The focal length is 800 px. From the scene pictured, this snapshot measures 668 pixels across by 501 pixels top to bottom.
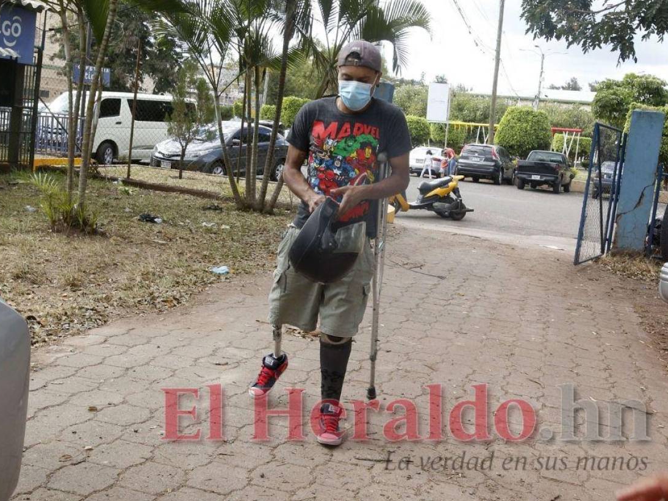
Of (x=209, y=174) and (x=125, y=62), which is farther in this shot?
(x=125, y=62)

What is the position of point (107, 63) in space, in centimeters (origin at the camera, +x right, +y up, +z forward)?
(-922, 761, 3227)

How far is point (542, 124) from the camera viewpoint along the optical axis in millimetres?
38121

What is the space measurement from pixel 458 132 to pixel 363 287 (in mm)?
45249

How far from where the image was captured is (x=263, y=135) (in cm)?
2044

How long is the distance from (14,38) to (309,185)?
38.5ft

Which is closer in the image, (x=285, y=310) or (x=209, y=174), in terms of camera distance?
(x=285, y=310)

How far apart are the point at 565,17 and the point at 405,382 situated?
25.1 ft

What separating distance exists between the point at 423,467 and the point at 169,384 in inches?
63.7

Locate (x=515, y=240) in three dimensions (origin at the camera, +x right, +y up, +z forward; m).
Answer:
(3.09, 0.17, 13.58)

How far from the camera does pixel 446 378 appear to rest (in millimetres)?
5131

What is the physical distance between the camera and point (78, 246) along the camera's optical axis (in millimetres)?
7855

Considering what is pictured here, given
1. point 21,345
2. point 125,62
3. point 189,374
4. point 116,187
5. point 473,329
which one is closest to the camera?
point 21,345

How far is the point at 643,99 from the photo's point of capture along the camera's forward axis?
110ft

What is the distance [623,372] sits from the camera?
5746mm

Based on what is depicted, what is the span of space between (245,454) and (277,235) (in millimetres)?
6899

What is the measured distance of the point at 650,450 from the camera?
4.26m

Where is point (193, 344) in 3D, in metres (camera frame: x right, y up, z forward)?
(-0.96, -0.64, 5.44)

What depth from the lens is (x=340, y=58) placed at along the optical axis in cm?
397

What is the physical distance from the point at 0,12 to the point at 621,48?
9.66 metres

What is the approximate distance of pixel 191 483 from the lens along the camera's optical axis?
3.41 metres

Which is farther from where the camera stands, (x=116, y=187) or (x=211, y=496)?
(x=116, y=187)

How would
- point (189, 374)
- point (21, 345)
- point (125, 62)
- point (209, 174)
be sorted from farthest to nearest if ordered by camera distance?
1. point (125, 62)
2. point (209, 174)
3. point (189, 374)
4. point (21, 345)
